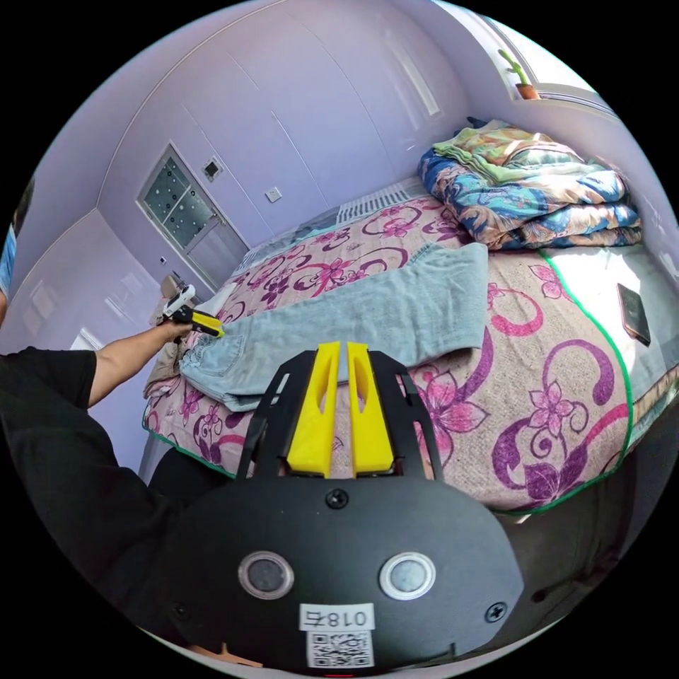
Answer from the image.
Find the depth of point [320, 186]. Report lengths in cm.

121 centimeters

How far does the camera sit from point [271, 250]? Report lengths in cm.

129 centimeters

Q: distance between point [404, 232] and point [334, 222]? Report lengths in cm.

63 centimeters

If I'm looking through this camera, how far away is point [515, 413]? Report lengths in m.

0.19 meters

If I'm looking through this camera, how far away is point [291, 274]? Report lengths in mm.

767 millimeters

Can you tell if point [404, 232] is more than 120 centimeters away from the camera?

nope

